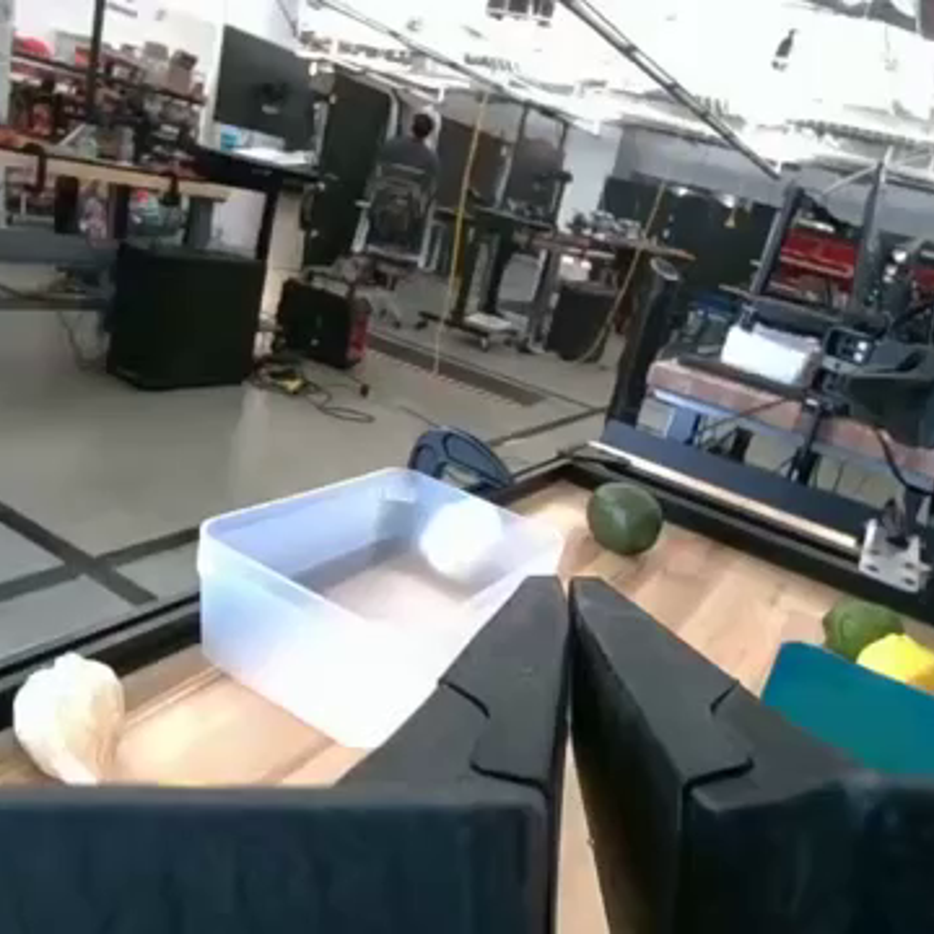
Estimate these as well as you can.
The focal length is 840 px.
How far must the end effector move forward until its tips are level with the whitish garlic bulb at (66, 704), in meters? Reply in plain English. Along the tool axis, the whitish garlic bulb at (66, 704) sits beyond the tool tip by 0.169 m.
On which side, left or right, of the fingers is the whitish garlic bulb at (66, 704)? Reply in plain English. In this image, the whitish garlic bulb at (66, 704) sits on the gripper's left.
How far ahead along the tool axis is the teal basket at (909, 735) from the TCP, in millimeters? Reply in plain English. Only counting the approach direction, the teal basket at (909, 735) is forward of the fingertip plane by 256 mm.
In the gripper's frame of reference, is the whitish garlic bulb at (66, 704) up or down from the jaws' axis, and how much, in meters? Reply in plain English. The up/down move of the end effector in its own frame that lines it up with the whitish garlic bulb at (66, 704) is 0.134 m down.
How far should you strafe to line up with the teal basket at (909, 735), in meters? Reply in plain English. Measured left/right from the fingertips, the teal basket at (909, 735) sits 0.198 m to the right.
